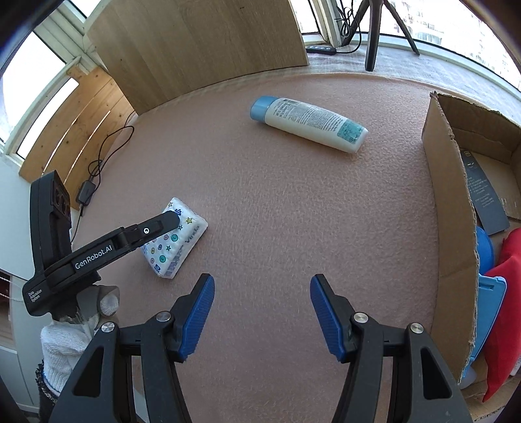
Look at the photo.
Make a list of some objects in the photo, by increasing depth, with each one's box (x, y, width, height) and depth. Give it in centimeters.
- light blue plastic object: [179, 276, 36, 84]; 7.7 cm
- dark blue plastic object: [310, 276, 36, 86]; 7.7 cm
- white lotion bottle: [250, 96, 118, 57]; 18.0 cm
- light blue plastic object: [250, 96, 29, 27]; 22.0 cm

